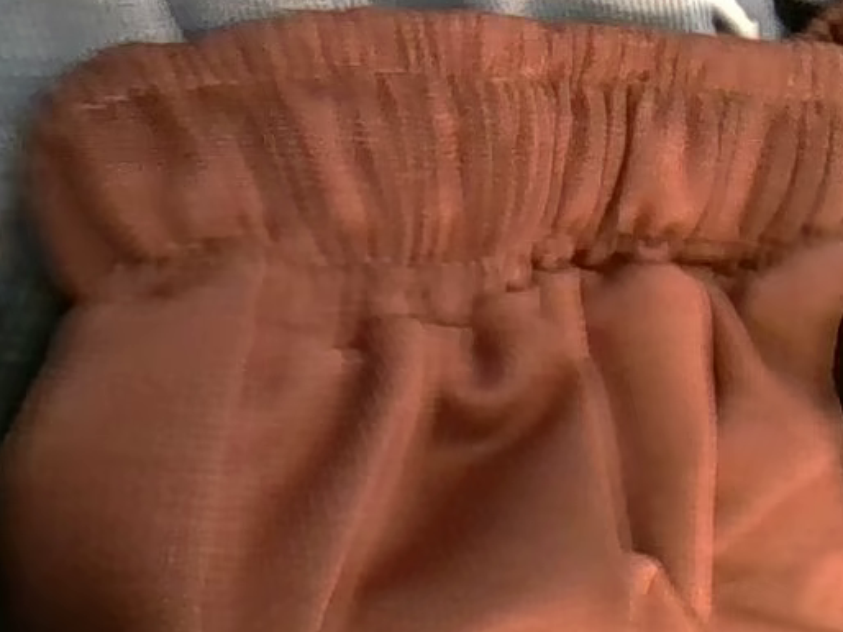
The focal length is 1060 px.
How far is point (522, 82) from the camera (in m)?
0.131
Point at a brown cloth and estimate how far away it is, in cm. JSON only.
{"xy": [435, 595], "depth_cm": 12.3}
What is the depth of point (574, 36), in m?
0.135
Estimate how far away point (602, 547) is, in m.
0.131
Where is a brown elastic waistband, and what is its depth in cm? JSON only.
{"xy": [468, 137], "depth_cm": 12.9}
